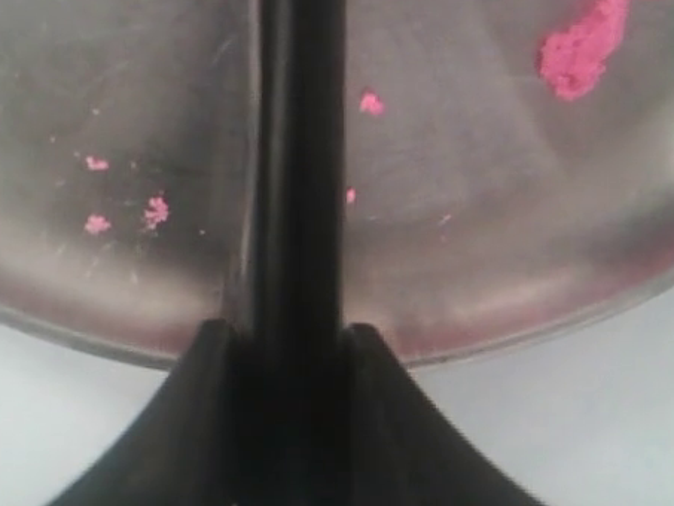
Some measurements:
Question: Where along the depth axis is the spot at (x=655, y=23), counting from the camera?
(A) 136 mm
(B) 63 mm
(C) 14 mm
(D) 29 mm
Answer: A

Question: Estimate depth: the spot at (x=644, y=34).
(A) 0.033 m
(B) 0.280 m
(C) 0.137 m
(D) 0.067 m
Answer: C

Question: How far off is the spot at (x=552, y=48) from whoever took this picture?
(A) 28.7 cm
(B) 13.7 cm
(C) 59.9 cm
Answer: B

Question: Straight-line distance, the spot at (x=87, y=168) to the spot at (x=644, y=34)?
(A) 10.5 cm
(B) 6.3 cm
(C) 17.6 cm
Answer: A

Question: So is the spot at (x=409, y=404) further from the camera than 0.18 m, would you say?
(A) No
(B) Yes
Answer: A

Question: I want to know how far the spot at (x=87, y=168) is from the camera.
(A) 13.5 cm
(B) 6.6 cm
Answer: A

